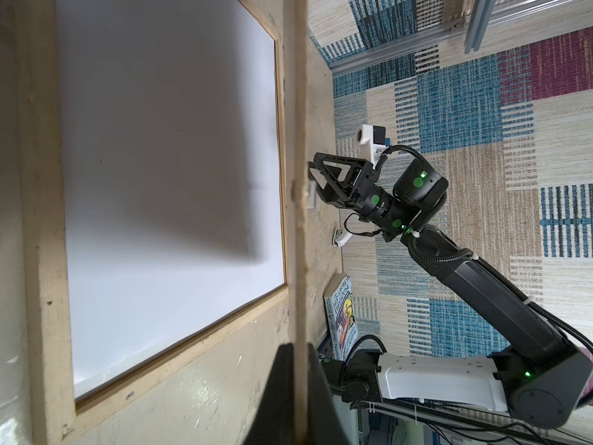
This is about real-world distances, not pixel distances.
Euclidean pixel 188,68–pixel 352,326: 0.71 meters
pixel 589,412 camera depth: 0.60 meters
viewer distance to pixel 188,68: 0.28 meters
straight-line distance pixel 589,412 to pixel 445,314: 0.34 meters
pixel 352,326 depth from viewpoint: 0.74 meters
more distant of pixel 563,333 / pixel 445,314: pixel 445,314
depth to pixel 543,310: 0.37 meters
